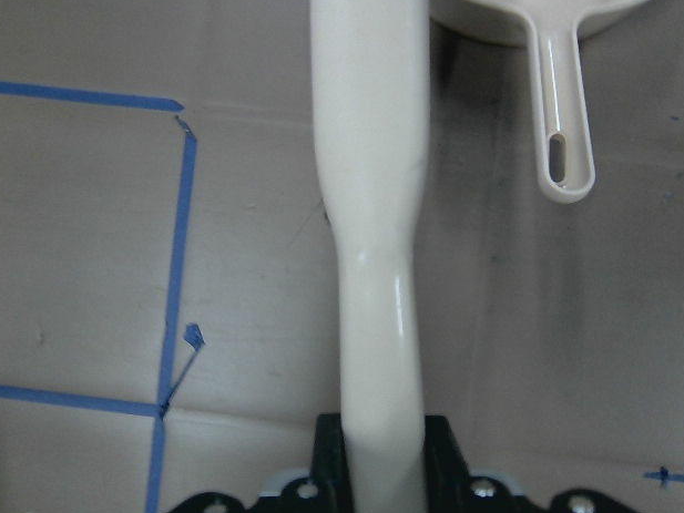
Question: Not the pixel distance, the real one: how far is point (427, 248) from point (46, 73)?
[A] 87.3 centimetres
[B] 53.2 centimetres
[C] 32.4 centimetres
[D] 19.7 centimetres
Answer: [C]

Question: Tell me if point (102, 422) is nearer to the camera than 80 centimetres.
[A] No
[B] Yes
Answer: [B]

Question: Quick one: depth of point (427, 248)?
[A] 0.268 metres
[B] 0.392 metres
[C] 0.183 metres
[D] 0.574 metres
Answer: [B]

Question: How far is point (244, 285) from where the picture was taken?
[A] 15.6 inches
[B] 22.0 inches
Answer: [A]

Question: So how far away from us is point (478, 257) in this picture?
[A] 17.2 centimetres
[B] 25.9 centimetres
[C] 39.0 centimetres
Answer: [C]

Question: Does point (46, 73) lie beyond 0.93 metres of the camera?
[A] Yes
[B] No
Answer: [B]

